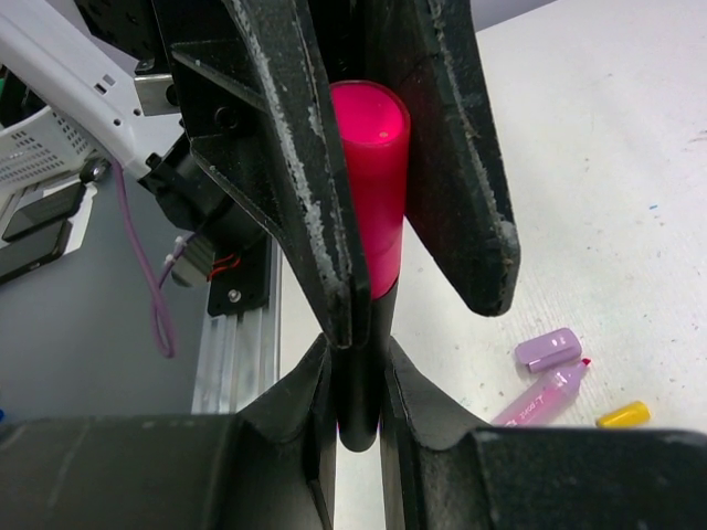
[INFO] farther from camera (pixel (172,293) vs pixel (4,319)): pixel (4,319)
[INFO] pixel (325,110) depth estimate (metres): 0.052
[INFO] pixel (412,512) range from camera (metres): 0.059
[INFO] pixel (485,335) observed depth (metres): 0.349
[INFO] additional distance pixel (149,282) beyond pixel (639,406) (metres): 0.235
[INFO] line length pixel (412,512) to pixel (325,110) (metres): 0.054
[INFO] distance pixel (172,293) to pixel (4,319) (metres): 0.293
